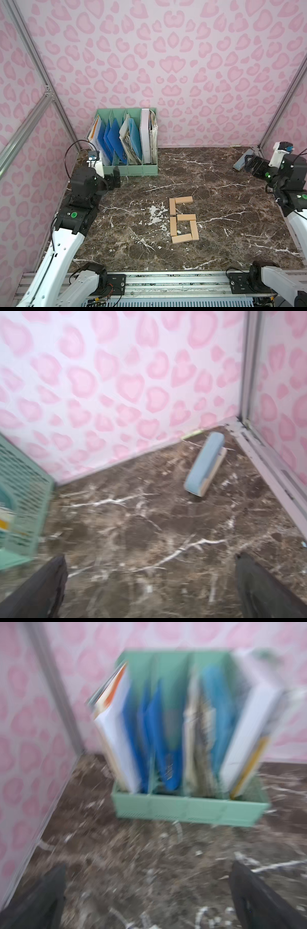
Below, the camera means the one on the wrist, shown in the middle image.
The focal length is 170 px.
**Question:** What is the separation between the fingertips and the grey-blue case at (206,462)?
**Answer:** 32.8cm

